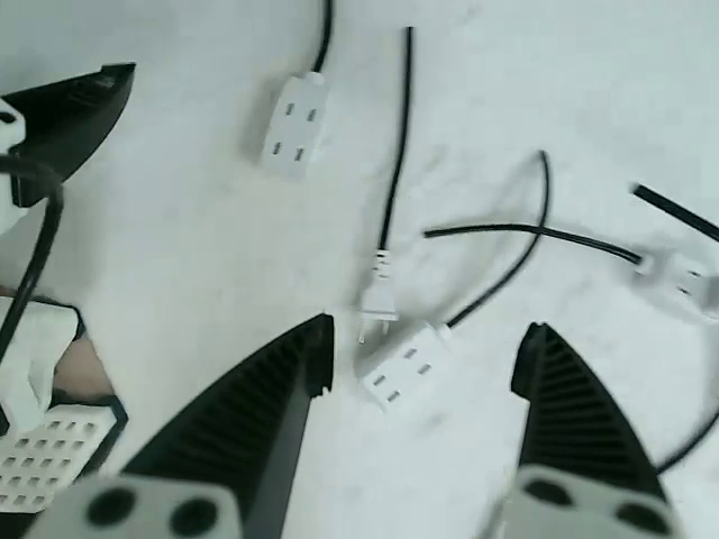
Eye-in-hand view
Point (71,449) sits 26 centimetres from the camera.
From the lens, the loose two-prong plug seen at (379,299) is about 28 centimetres away.
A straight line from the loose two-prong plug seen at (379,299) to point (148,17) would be 20 centimetres long.
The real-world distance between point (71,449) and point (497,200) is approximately 26 centimetres.
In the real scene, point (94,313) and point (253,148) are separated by 12 centimetres, point to point.
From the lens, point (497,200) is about 29 centimetres away.
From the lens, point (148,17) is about 27 centimetres away.
